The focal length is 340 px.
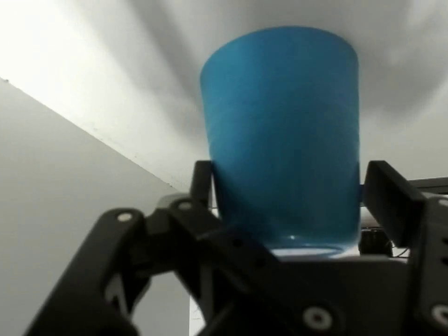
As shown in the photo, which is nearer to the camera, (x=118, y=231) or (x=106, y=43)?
(x=118, y=231)

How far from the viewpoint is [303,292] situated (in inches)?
2.91

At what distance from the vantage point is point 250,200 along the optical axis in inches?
5.27

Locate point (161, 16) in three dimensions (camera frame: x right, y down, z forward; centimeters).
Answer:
(-2.4, -5.7, 12.9)

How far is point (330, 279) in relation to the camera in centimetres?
8.8

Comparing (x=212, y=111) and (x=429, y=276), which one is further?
(x=212, y=111)

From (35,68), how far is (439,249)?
178 millimetres

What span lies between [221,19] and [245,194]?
68 millimetres

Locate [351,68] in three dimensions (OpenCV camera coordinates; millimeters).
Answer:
(53, -41, 141)

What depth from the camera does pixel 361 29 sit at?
5.19 inches

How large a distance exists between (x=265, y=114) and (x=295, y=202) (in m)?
0.04

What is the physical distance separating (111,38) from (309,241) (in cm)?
11.3

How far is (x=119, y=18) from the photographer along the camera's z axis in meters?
0.13

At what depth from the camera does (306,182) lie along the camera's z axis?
5.07 inches

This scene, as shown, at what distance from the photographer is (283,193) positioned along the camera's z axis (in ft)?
0.42

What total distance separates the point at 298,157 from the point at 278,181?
1.2 centimetres

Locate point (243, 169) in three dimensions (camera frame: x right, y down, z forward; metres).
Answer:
(0.008, 0.000, 0.136)

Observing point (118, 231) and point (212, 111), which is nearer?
point (118, 231)

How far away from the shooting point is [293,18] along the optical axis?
0.13 metres

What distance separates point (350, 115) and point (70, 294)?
0.385 feet

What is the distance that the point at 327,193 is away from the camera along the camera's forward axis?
0.13 meters
